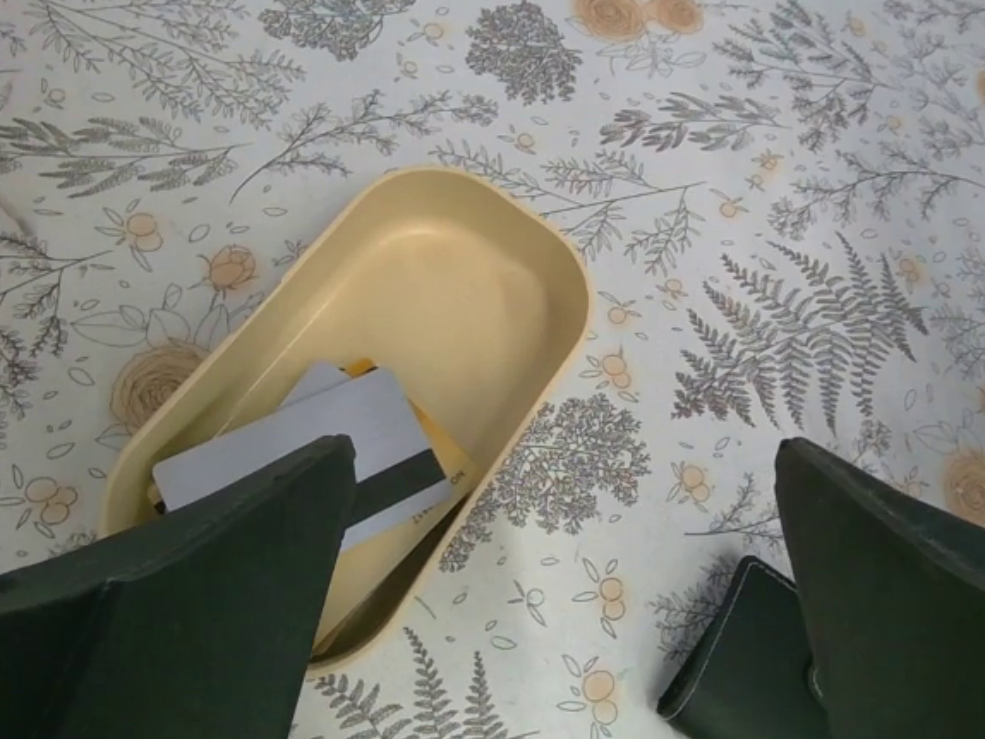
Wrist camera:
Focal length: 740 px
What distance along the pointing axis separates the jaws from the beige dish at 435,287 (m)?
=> Something like 0.142 m.
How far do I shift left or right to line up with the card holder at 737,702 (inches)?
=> Estimate: 2.5 in to the right.
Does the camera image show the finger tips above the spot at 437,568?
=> Yes.
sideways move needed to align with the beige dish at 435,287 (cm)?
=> 5.8 cm to the left, roughly.
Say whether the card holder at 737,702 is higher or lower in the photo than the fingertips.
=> The card holder at 737,702 is lower in the photo.
